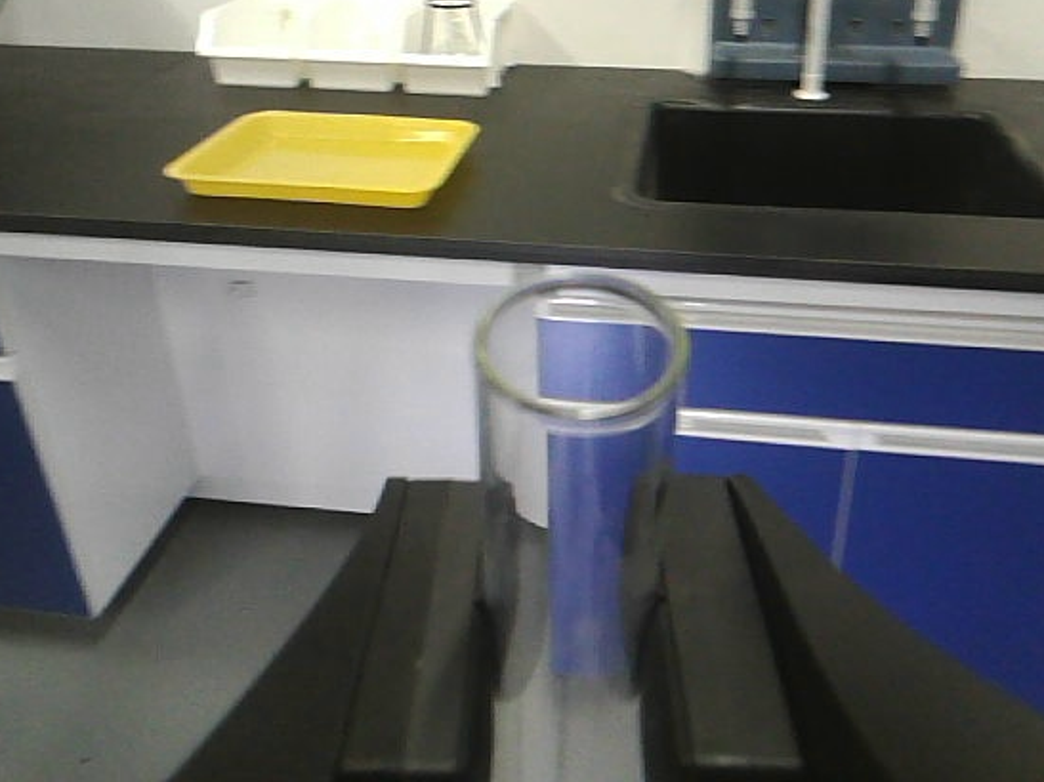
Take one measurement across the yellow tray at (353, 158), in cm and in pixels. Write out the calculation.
Actual size ≈ 33.2 cm
Endpoints: (191, 148), (455, 165)
Apparent size = sqrt((455 - 191)^2 + (165 - 148)^2) = 265 px
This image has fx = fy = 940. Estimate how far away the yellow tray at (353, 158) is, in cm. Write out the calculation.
Depth = focal length * actual size / apparent size = 940 * 33.2 / 265 = 117.8 cm
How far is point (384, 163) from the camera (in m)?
1.22
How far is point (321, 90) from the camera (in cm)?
151.4
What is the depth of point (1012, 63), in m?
1.56
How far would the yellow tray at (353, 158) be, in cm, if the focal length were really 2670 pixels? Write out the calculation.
Depth = focal length * actual size / apparent size = 2670 * 33.2 / 265 = 334.5 cm
